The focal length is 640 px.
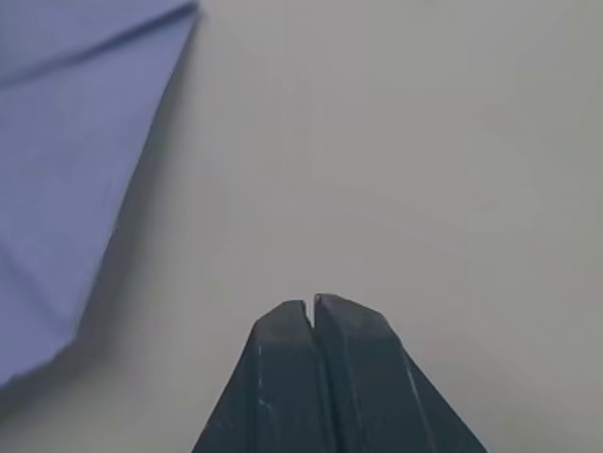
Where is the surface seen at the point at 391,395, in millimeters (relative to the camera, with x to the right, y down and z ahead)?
(10, 18, 68)

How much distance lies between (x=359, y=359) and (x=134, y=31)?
0.367 ft

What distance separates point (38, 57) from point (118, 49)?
0.02 metres

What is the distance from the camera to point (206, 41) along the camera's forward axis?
0.15m

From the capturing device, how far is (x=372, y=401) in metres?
0.07

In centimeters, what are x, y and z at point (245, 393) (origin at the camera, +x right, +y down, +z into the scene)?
(-0.6, 1.9, 7.1)

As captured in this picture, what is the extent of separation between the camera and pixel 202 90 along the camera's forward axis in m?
0.15

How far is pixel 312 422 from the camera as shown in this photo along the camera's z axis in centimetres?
6.5

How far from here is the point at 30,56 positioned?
0.14 m

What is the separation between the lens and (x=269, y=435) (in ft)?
0.21

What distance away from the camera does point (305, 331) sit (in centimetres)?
8.0

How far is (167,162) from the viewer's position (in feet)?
0.44

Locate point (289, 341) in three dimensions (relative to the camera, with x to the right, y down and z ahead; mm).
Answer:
(-2, 14, 77)

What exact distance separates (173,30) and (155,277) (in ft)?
0.21

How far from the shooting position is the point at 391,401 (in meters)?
0.07
